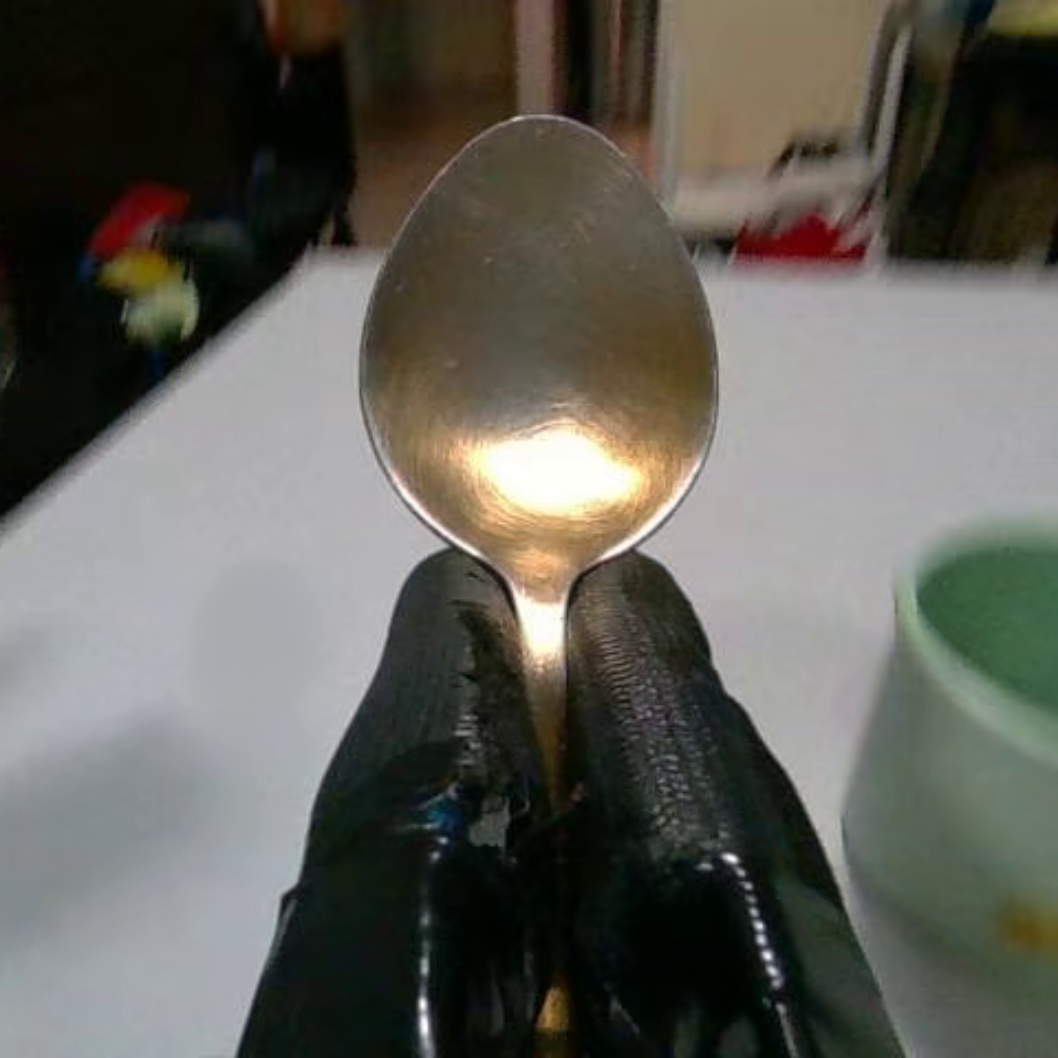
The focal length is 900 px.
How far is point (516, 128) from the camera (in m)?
0.118
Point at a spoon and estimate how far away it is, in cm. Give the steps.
Location: (541, 355)
Edges: (419, 517), (718, 361)
Size in pixels = sqrt((718 - 419)^2 + (517 - 361)^2) = 337 px
Real size: about 4.2 cm
Distance = focal length * real size / size in pixels = 900 * 4.2 / 337 = 11.2 cm
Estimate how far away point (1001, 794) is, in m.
0.172
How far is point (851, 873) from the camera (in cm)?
22.4
